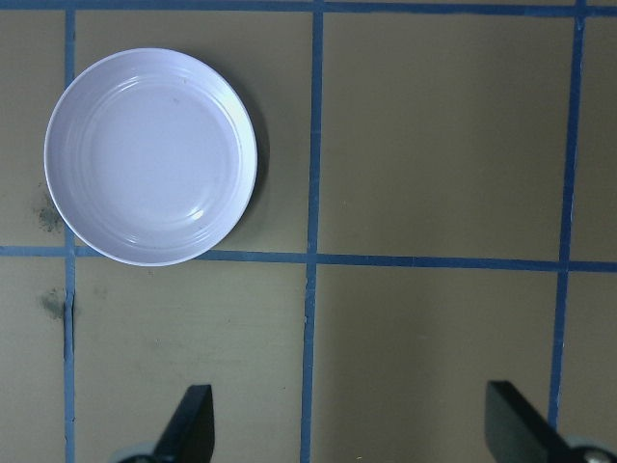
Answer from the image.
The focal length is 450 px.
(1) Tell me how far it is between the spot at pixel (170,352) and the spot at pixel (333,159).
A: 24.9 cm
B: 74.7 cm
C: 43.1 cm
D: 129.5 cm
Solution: A
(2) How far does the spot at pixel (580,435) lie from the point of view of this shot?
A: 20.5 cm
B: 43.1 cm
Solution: B
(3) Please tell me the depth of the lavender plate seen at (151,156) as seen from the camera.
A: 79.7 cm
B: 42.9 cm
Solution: B
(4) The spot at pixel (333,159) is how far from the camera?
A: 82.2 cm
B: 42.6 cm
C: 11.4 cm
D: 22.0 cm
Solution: B
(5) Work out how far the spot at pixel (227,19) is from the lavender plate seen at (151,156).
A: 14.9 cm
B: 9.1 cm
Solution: A
